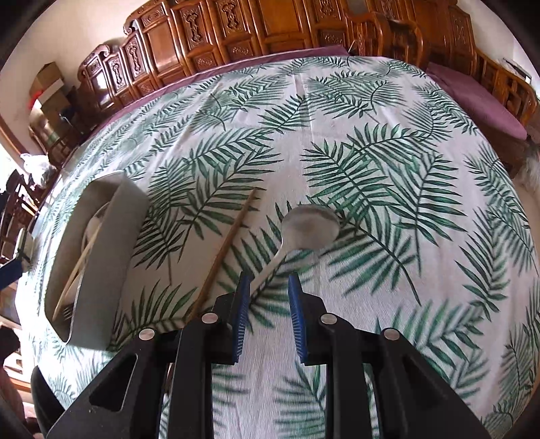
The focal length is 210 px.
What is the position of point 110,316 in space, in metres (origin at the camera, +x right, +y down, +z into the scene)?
(-0.165, 0.092, 0.156)

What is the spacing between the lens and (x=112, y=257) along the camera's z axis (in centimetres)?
16.8

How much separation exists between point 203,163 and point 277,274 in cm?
16.5

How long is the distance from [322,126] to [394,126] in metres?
0.09

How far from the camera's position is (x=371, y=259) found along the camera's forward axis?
14.0 centimetres

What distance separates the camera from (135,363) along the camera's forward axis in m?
0.05

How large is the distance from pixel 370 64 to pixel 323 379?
1.765 ft

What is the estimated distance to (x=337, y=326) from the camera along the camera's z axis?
2.86 inches

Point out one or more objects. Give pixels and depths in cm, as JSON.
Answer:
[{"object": "printed cloth tablecloth", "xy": [387, 176], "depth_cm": 17.1}, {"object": "wooden chopstick", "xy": [229, 241], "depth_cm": 17.5}, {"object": "shiny metal spoon", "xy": [309, 226], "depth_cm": 15.8}]

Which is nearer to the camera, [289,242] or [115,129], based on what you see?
[289,242]

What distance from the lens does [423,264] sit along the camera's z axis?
12.6 cm

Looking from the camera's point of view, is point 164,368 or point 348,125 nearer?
point 164,368

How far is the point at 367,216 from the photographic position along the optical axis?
157 mm

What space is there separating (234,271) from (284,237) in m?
0.05

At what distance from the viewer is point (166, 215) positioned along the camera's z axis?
210 millimetres

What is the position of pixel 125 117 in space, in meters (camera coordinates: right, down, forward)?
(-0.479, -0.369, 0.498)

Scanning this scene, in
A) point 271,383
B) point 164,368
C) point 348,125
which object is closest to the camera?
point 164,368

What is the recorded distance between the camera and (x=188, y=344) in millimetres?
61
